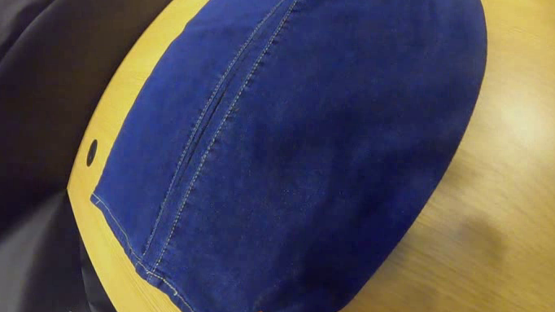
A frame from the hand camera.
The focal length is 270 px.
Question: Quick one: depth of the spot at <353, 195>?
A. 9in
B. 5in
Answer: B. 5in

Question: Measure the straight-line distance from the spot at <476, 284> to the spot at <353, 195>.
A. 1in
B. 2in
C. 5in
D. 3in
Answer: D. 3in

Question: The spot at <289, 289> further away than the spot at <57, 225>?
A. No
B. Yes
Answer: A. No

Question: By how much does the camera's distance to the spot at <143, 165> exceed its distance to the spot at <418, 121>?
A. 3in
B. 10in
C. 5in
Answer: C. 5in

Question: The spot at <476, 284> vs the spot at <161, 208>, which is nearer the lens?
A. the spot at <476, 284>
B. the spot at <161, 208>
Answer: A. the spot at <476, 284>

